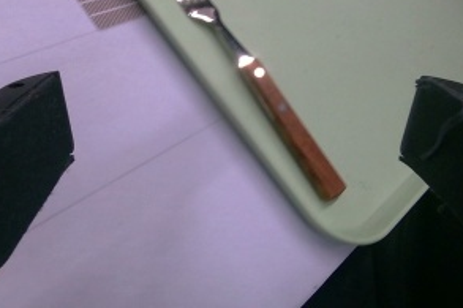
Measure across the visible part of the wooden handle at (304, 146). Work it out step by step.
True size ≈ 10.6 cm
Edges: (246, 55), (336, 196)
Size in pixels = sqrt((336 - 246)^2 + (196 - 55)^2) = 167 px
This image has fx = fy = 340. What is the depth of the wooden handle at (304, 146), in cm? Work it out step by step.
Depth = focal length * true size / size in pixels = 340 * 10.6 / 167 = 21.6 cm
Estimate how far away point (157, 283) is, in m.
0.161
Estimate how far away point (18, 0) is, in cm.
21.4
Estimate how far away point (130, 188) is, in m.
0.179
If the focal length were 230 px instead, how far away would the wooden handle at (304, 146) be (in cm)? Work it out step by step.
Depth = focal length * true size / size in pixels = 230 * 10.6 / 167 = 14.6 cm
